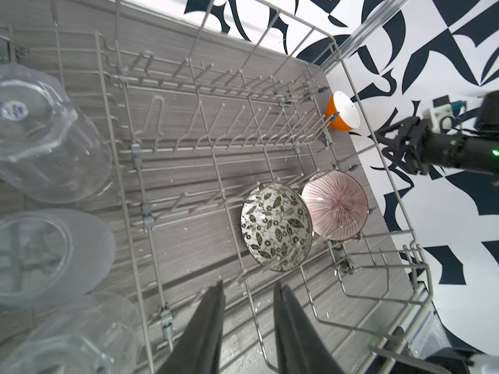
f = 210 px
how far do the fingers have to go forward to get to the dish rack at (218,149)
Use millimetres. 303 millimetres ahead.
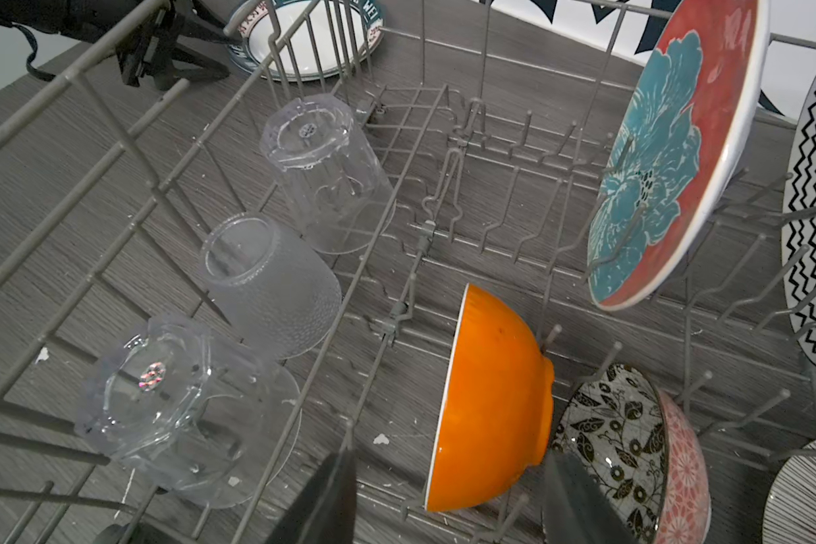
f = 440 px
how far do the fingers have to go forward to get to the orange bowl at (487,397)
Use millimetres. 88 millimetres ahead.
